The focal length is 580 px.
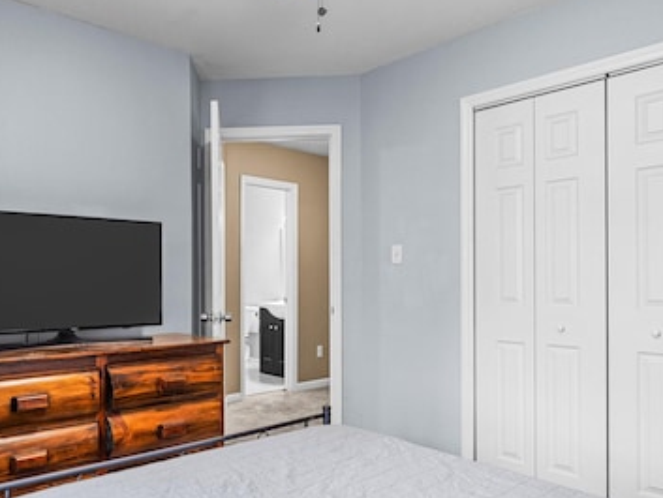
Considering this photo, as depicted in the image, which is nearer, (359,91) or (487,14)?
(487,14)

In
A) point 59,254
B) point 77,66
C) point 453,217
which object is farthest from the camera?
point 453,217

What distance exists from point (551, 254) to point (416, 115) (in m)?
1.18

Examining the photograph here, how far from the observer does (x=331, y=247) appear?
4.01m

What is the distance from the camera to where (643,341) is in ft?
9.50

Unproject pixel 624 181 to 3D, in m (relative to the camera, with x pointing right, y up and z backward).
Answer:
(1.31, 0.30, -2.98)

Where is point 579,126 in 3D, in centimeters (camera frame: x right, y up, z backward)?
(118, 58, -315)

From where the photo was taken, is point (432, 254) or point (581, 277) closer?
point (581, 277)

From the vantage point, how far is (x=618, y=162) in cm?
300

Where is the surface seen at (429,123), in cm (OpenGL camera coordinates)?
(56, 74, -370)

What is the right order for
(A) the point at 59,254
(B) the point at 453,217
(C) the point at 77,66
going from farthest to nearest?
1. (B) the point at 453,217
2. (C) the point at 77,66
3. (A) the point at 59,254

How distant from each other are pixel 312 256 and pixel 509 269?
9.56 feet

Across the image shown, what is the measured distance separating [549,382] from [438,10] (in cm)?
199

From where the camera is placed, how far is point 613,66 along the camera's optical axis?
302 centimetres

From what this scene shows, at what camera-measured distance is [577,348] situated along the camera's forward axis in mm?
3090

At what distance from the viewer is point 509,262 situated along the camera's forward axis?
3.36 meters

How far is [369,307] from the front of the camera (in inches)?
155

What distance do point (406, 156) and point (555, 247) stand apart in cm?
105

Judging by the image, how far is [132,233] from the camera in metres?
2.76

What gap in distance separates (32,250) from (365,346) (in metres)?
2.27

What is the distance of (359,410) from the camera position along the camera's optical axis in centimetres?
390

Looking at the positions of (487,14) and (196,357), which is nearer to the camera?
(196,357)

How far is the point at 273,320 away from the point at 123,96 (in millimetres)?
3528
